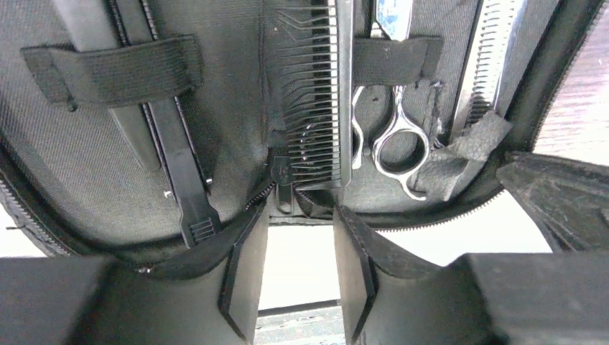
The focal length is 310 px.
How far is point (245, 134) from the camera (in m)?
0.12
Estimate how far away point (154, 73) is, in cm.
8.8
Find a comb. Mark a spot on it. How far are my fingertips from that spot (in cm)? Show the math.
Where the fingertips would meet: pixel (297, 211), depth ≈ 14.9 cm
Comb: pixel (316, 21), depth ≈ 9.8 cm
Ahead = object depth − fingertip depth = 9.8 − 14.9 = -5.1 cm
Right of the fingertips ≈ 0.7 cm
Down from the fingertips ≈ -6.6 cm
Distance = √(ahead² + right² + down²) = √((-5.1)² + 0.7² + (-6.6)²) = 8.4 cm
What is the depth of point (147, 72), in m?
0.09
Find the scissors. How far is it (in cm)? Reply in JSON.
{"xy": [392, 14], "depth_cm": 10.0}
